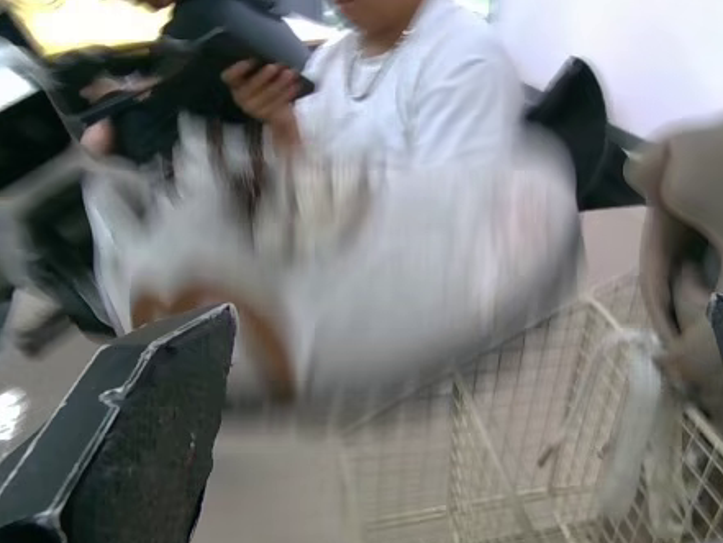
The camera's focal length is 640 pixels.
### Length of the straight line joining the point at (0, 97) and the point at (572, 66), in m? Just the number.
0.823

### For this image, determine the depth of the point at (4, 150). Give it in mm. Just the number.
251

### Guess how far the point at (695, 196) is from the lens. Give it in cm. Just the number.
23.6

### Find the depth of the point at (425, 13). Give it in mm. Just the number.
932

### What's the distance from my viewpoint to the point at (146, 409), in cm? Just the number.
7.5

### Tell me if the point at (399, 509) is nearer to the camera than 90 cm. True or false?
True

